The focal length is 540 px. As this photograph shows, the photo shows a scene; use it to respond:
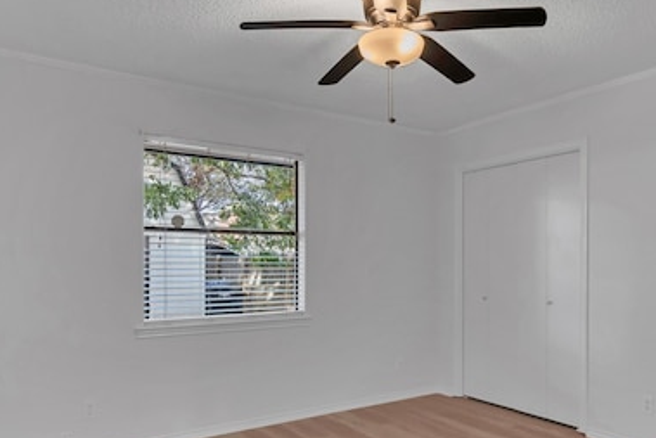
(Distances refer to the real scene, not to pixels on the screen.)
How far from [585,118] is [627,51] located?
79cm

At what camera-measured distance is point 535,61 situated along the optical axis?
347cm

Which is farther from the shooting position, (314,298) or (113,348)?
(314,298)

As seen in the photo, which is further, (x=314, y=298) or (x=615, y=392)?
(x=314, y=298)

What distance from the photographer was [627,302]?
11.8 feet

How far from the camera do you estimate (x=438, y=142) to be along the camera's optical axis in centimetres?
543

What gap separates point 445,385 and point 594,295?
1.88m

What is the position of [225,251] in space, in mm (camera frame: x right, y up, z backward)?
(-774, -266, -4284)

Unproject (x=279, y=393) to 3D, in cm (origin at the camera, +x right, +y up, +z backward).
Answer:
(-39, -143, -436)

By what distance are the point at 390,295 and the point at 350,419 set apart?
1219mm

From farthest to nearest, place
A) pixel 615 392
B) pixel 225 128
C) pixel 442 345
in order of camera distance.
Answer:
pixel 442 345 > pixel 225 128 > pixel 615 392

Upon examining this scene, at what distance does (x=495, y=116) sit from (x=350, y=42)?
1.98 metres

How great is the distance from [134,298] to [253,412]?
127cm

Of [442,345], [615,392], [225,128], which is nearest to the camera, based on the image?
[615,392]

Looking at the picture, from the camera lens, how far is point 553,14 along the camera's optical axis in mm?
2849

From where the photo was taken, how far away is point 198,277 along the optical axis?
4172 millimetres

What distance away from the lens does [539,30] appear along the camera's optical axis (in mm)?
3013

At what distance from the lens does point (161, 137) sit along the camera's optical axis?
161 inches

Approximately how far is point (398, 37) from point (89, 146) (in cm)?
240

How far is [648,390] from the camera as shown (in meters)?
3.41

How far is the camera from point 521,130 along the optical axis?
454 cm

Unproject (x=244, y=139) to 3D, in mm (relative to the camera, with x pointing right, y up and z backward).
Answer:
(-628, 601, -4392)

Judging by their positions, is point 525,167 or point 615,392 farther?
point 525,167
